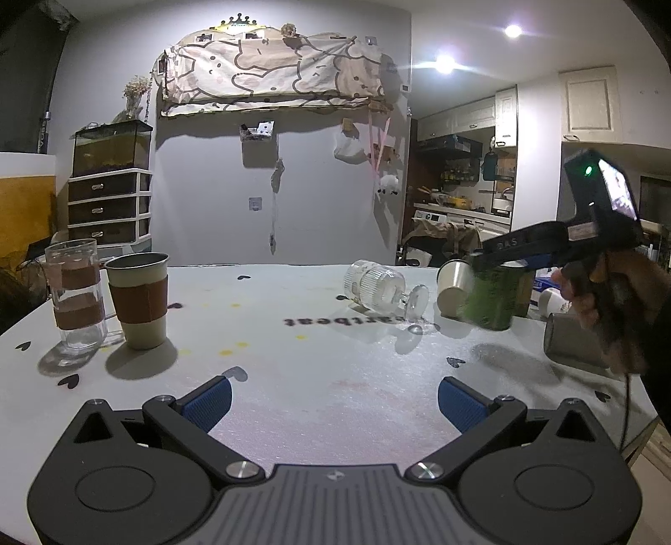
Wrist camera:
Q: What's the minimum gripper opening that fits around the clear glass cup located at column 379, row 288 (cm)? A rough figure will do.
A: Roughly 7 centimeters
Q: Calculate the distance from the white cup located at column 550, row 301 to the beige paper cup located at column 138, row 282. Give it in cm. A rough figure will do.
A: Roughly 65 centimeters
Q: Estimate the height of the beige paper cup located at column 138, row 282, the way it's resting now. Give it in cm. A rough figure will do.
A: Roughly 10 centimeters
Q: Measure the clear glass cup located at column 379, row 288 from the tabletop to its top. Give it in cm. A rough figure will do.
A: Roughly 7 centimeters
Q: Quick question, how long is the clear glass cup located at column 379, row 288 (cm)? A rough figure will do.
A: Roughly 13 centimeters
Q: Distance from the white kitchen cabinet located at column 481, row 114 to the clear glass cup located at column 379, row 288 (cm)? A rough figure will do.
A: Roughly 260 centimeters
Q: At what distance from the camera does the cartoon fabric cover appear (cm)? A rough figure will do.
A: Roughly 95 centimeters
